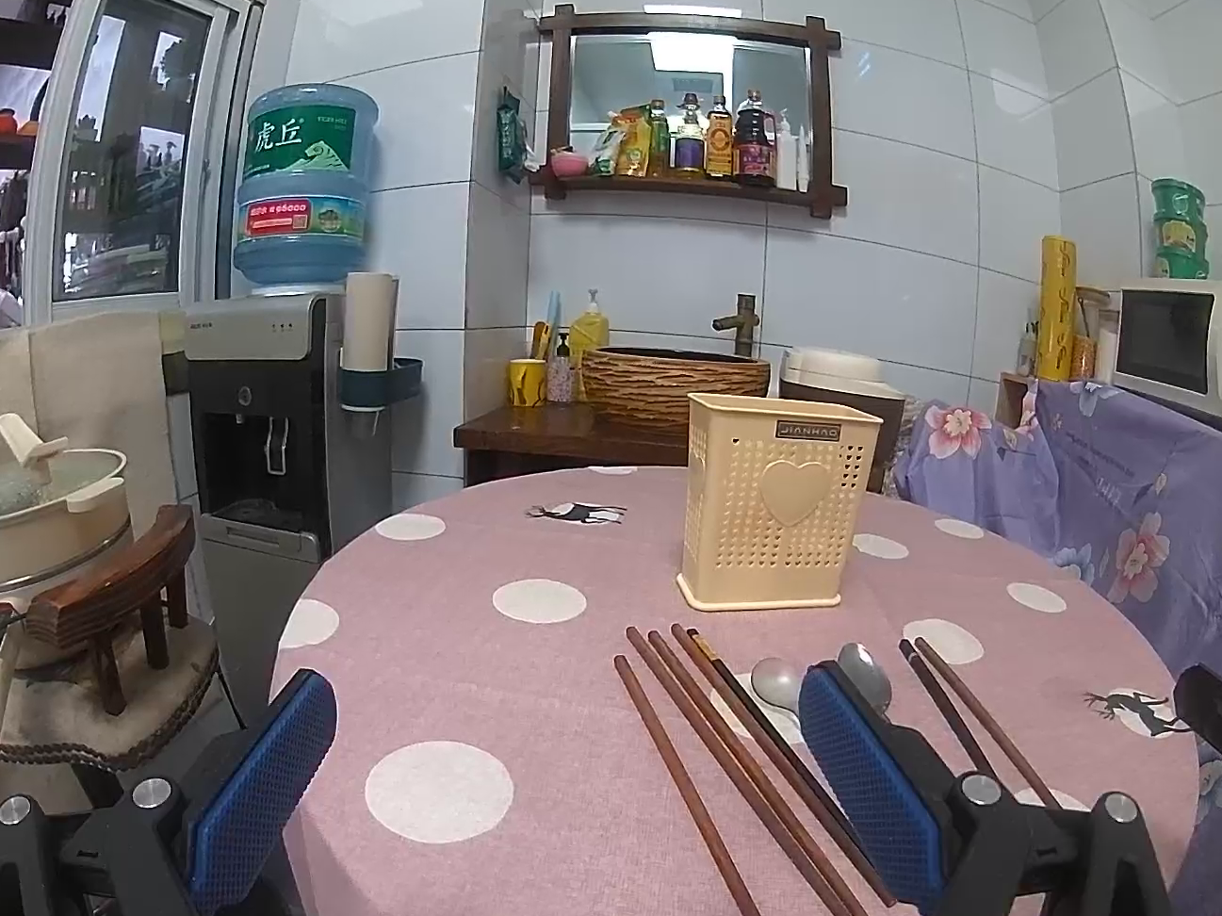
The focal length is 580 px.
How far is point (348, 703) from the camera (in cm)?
30.5
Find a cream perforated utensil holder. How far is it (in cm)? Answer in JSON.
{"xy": [777, 482], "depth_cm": 39.8}
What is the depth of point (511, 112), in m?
1.040
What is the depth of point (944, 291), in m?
1.188
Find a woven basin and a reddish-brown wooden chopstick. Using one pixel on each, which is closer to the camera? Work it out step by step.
Woven basin: pixel (630, 384), depth ≈ 103.4 cm
Reddish-brown wooden chopstick: pixel (625, 670), depth ≈ 34.9 cm
Depths: 34.9 < 103.4
Closer to the camera: reddish-brown wooden chopstick
